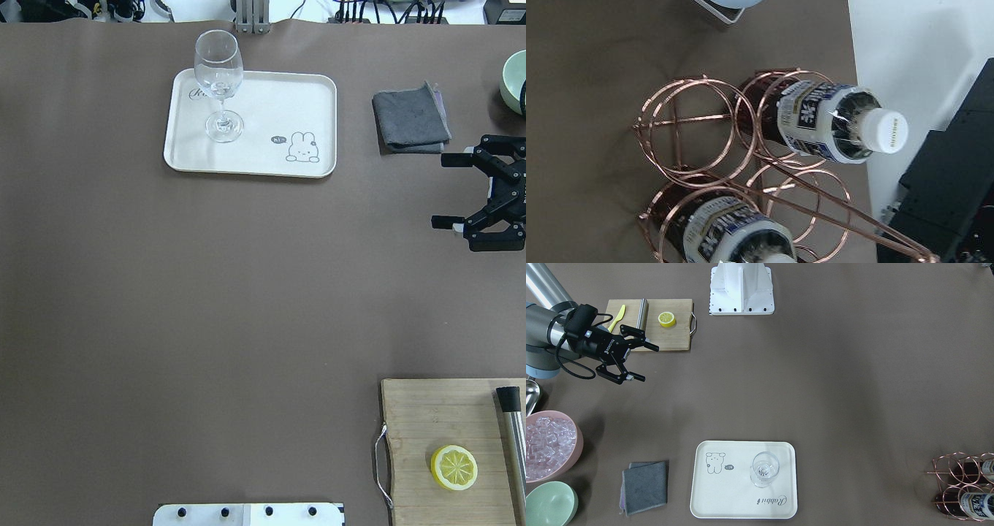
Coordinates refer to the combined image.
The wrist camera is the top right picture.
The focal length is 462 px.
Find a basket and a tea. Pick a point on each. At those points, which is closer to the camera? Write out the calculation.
Basket: pixel (756, 176), depth ≈ 48.0 cm
Tea: pixel (823, 122), depth ≈ 33.5 cm
Depths: 33.5 < 48.0
Closer to the camera: tea
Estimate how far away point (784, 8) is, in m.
0.519
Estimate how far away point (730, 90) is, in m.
0.490
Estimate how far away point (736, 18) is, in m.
0.484
